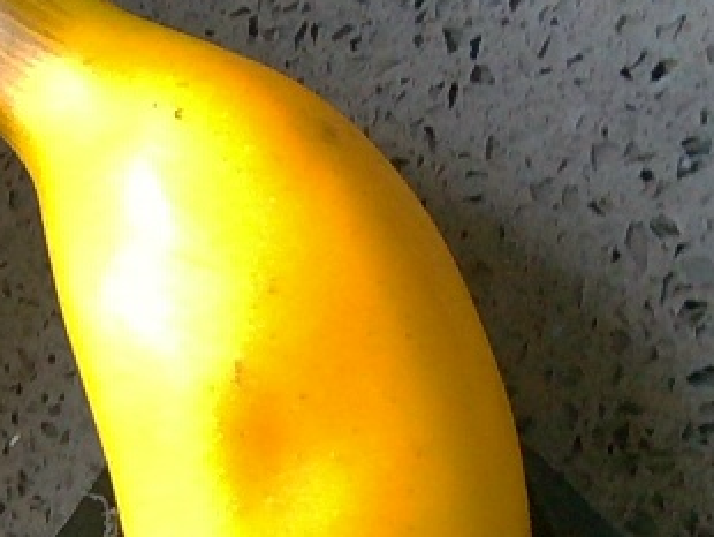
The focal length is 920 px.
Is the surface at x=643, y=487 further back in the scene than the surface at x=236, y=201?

Yep

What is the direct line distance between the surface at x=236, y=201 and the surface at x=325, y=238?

Roughly 0.3 in

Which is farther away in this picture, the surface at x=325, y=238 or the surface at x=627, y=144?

The surface at x=627, y=144

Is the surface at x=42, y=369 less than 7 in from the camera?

Yep

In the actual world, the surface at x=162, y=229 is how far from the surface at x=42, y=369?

Roughly 2.3 in

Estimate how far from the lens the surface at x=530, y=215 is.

Roughly 4.2 in

